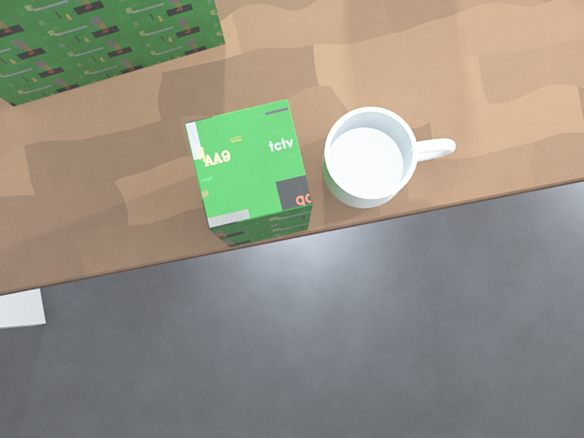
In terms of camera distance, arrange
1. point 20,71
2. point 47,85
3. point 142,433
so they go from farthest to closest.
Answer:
point 142,433
point 47,85
point 20,71

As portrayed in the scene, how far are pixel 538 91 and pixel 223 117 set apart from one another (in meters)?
0.34

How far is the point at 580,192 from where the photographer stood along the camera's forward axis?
1.60 meters

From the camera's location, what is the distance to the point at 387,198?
0.79 metres

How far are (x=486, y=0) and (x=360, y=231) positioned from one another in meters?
0.79

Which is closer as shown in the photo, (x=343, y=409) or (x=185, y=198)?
(x=185, y=198)

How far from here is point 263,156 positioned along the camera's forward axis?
2.011ft

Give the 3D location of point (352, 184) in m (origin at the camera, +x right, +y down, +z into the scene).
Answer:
(0.053, -0.030, 0.820)

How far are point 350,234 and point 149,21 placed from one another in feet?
3.02

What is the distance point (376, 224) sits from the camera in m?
1.60

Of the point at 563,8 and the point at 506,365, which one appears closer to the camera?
the point at 563,8

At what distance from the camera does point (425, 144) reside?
2.487 ft

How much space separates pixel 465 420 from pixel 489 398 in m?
0.06

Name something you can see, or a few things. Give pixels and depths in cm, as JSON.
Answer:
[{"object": "mug", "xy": [374, 156], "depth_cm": 82.2}]

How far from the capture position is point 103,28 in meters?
0.70

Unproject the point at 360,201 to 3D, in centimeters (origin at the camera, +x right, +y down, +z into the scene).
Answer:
(5.7, -1.5, 77.0)

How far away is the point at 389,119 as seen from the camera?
30.11 inches

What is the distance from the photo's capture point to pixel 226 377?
62.08 inches
